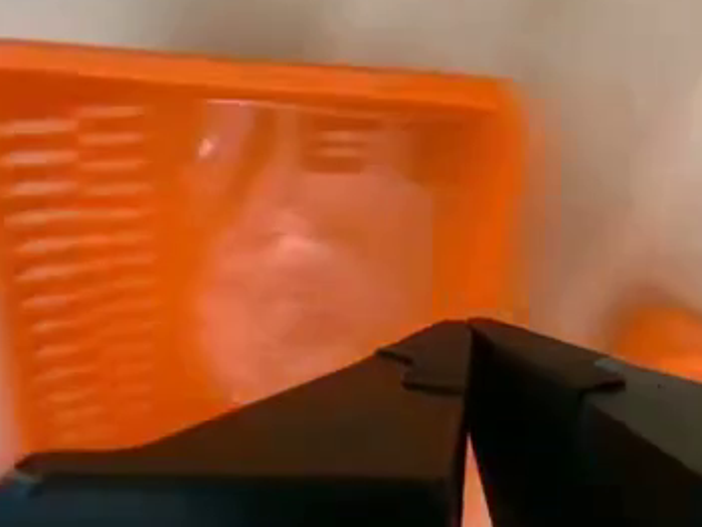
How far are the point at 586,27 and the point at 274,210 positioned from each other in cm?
9.8

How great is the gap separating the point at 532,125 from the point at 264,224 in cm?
8.1

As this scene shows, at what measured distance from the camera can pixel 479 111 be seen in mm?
165

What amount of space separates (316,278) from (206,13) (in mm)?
79

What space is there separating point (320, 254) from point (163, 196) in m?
0.05

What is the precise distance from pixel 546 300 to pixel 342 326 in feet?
0.20

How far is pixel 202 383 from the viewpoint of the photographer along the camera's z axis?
216 mm

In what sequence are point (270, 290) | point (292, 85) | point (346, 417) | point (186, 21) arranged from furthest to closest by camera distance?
point (270, 290)
point (186, 21)
point (292, 85)
point (346, 417)

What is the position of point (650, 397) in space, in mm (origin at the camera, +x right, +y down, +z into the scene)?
(28, 13, 59)

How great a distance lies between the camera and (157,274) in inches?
7.77

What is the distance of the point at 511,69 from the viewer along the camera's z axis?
0.533 ft

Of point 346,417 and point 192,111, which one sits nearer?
point 346,417

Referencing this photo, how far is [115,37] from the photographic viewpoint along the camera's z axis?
182 mm

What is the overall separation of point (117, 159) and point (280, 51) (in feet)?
0.17

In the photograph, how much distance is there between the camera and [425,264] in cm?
18.8

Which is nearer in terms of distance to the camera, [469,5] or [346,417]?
[346,417]

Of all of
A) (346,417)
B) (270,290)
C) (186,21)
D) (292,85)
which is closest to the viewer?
(346,417)

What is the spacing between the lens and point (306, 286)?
198 mm

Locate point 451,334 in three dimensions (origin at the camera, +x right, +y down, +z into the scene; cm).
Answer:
(1.5, 1.1, 9.6)

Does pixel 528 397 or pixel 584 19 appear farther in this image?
pixel 584 19

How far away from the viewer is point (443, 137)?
17.3 cm

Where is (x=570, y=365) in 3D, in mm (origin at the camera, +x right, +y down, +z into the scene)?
(25, 12, 74)

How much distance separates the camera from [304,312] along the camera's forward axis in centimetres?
20.2
